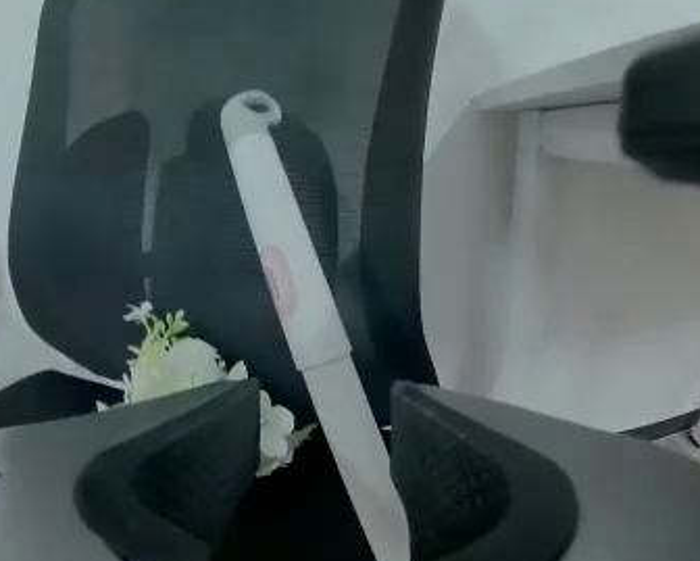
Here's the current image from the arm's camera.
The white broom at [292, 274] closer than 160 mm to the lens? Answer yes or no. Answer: yes
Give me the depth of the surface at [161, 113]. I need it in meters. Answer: Maybe 0.223 m.
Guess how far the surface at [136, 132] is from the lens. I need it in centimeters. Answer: Maybe 22.6 cm.
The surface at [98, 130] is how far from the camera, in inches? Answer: Approximately 9.0 in.
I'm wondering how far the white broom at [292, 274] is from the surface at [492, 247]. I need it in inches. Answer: Estimated: 14.4 in.
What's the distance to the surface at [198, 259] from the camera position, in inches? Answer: About 9.3 in from the camera.
